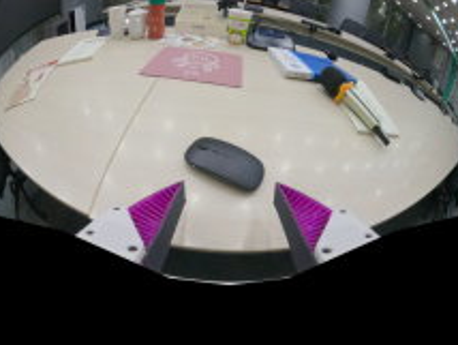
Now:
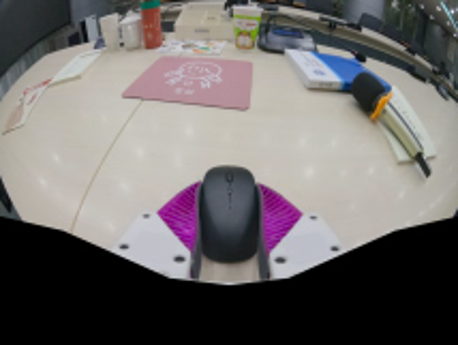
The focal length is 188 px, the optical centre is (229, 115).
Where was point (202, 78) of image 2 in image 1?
[204, 64]
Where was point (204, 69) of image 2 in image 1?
[204, 58]
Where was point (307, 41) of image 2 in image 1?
[286, 41]
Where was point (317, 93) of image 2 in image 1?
[293, 81]
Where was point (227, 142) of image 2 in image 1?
[229, 106]
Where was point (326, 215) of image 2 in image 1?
[300, 153]
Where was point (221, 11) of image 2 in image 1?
[215, 11]
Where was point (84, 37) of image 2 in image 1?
[72, 27]
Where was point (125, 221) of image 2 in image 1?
[160, 156]
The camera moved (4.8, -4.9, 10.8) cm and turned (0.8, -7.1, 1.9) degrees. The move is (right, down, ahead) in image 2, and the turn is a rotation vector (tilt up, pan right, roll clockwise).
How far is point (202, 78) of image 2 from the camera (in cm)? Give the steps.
Match in image 1: (204, 64)
Lens distortion: small
With the camera's turn undone = (204, 64) rotated by (-0.8, 7.1, -1.9) degrees = (226, 68)
Parallax in x = 226 − 202 = 24 px
Pixels from centre = 226 − 229 = -3 px
Depth = (focal length × move right − pixels from centre × move ahead) / parallax = (188 × 4.8 − (-3) × 10.8) / 24 = (902.4 − (-32.4)) / 24 = 934.8 / 24 = 38.9 cm
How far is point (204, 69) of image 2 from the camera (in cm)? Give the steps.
Match in image 1: (204, 58)
Lens distortion: small
With the camera's turn undone = (204, 58) rotated by (-0.8, 7.1, -1.9) degrees = (226, 62)
Parallax in x = 226 − 204 = 22 px
Pixels from centre = 226 − 229 = -3 px
Depth = (focal length × move right − pixels from centre × move ahead) / parallax = (188 × 4.8 − (-3) × 10.8) / 22 = (902.4 − (-32.4)) / 22 = 934.8 / 22 = 42.5 cm
